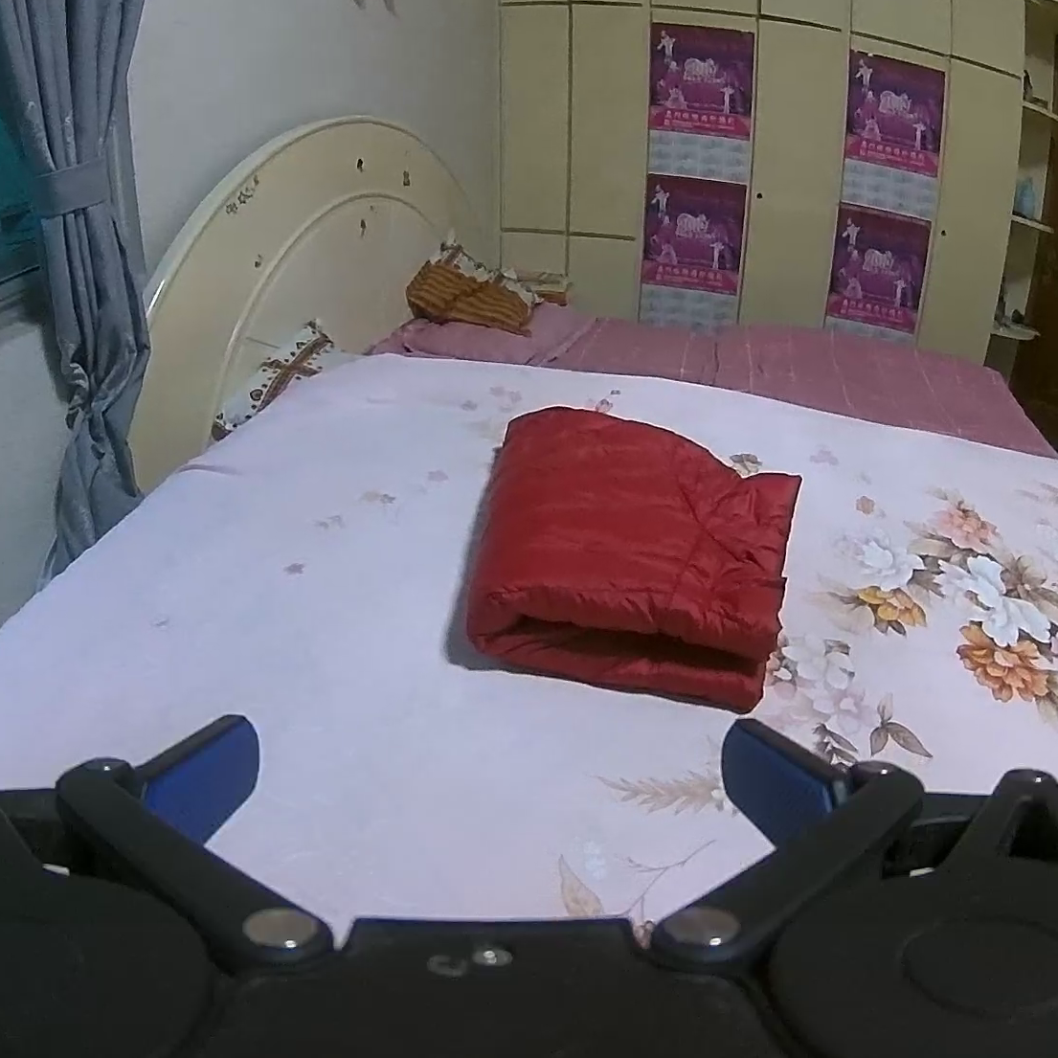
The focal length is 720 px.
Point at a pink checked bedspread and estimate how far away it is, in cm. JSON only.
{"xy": [799, 356], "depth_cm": 187.3}
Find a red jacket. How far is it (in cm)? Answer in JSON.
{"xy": [631, 552], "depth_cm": 49.1}
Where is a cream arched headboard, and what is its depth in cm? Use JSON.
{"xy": [310, 241], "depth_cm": 139.9}
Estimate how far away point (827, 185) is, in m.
2.175
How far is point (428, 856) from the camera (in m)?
0.360
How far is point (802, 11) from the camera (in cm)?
182.0
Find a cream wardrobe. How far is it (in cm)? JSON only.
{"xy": [799, 98], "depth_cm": 202.5}
